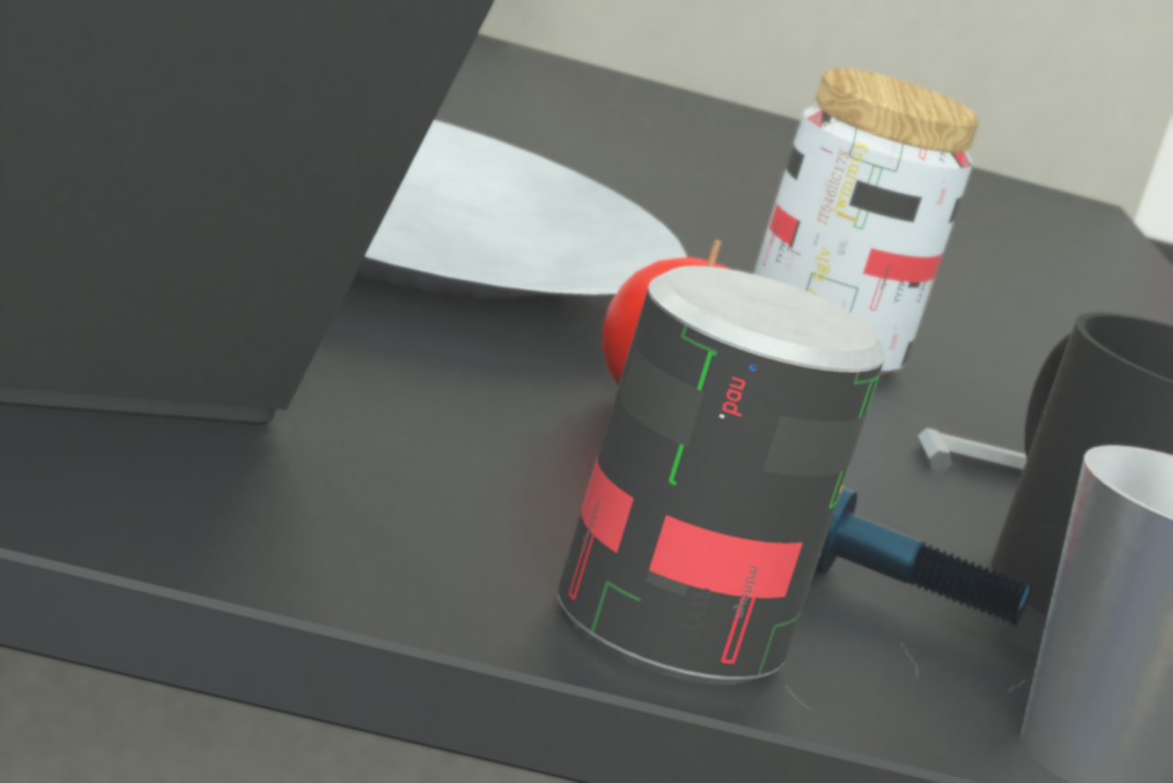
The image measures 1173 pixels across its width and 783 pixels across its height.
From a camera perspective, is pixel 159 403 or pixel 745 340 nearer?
pixel 745 340

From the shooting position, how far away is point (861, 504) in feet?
3.323

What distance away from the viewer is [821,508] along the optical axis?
0.805 m

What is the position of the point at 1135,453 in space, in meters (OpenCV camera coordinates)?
(0.171, 0.019, 0.840)

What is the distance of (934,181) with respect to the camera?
1142mm

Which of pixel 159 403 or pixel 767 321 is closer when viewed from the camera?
pixel 767 321

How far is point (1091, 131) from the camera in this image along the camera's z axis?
5.550ft

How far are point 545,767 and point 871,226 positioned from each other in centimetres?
41.6

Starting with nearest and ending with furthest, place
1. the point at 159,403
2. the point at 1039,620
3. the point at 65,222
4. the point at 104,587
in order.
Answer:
the point at 104,587 → the point at 65,222 → the point at 159,403 → the point at 1039,620

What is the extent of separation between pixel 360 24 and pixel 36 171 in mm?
106

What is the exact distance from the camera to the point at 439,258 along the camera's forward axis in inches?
45.35

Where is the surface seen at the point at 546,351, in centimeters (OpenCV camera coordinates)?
(-1.6, -1.6, 108.3)

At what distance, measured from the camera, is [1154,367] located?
1.003 m

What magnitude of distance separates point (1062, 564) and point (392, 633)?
0.205 meters

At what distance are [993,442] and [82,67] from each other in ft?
1.615

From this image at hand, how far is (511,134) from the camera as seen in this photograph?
4.677 ft

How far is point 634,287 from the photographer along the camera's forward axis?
1.028 meters
